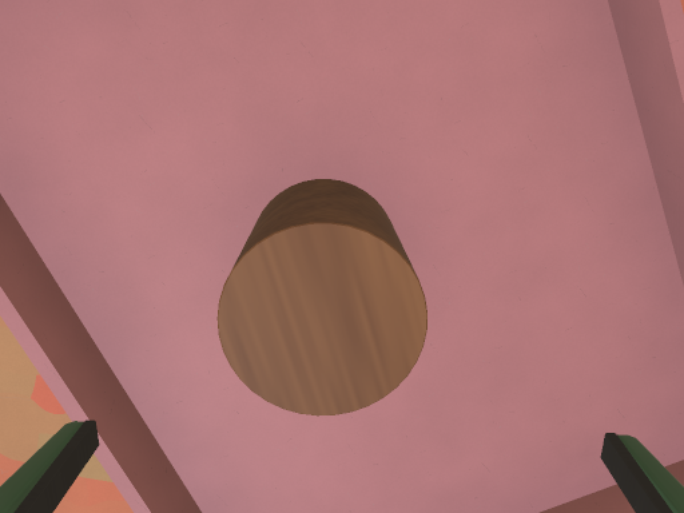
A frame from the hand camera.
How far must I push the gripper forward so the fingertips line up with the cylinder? 3.8 centimetres
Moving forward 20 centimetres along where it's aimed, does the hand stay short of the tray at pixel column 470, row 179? No
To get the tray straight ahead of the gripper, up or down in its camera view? Up
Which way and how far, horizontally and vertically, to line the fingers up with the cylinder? Left by 0.7 centimetres; up by 1.4 centimetres
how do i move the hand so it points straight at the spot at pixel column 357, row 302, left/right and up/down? Right by 0.2 centimetres; up by 1.4 centimetres
